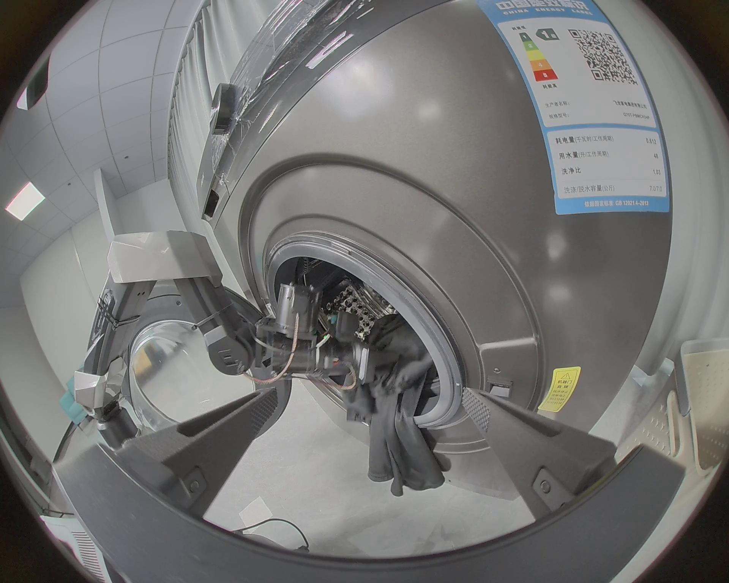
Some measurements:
The distance from the camera to the surface at [525, 190] is 6.5 centimeters.
From the lens, the surface at [515, 257] is about 8.4 centimeters away.
Of the surface at [499, 263] and the surface at [447, 116], the shallower in depth is the surface at [447, 116].
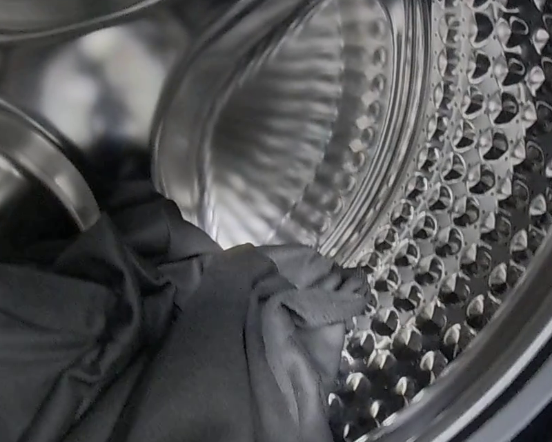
The distance from the camera to the surface at [500, 37] is 22.6 centimeters.
From the lens, the surface at [459, 407] is about 11.7 centimeters away.
Of the surface at [391, 228] and the surface at [198, 25], the shallower in depth is the surface at [198, 25].
